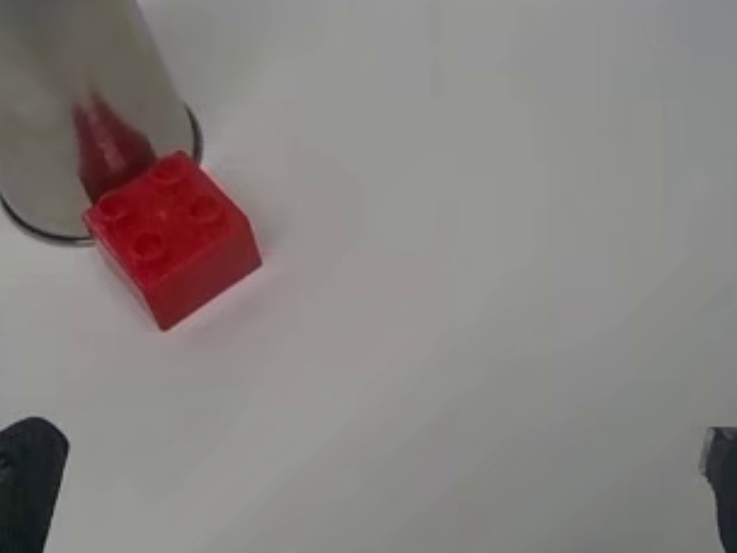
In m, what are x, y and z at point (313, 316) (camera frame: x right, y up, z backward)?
(-0.014, -0.010, -0.242)

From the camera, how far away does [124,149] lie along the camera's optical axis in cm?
25.0

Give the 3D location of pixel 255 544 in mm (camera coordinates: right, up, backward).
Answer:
(-25, -60, -209)

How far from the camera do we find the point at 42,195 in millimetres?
252

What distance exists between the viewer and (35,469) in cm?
9.1

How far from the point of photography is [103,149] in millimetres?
245

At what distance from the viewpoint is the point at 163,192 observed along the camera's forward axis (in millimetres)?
246

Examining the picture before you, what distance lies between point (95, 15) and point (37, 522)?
0.164 metres

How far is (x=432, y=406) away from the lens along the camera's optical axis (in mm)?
223

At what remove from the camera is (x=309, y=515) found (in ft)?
0.696

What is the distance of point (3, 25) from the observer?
213 millimetres

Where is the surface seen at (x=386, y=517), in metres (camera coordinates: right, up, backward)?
(0.004, -0.053, -0.208)

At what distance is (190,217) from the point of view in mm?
238
